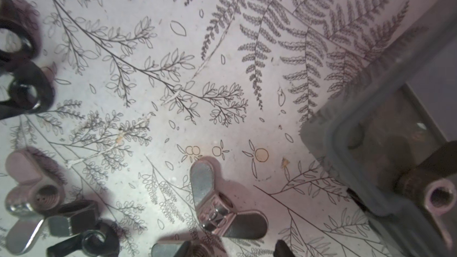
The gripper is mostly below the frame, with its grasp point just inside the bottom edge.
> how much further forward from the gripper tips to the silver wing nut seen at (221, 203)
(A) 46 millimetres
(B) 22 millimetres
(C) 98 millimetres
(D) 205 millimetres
(B) 22 millimetres
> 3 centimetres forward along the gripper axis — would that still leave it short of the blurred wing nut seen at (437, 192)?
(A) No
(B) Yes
(A) No
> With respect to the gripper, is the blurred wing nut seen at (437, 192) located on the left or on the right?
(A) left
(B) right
(B) right
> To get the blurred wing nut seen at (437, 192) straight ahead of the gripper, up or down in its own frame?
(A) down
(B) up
(B) up
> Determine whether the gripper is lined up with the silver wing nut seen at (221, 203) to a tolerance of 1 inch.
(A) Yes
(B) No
(A) Yes
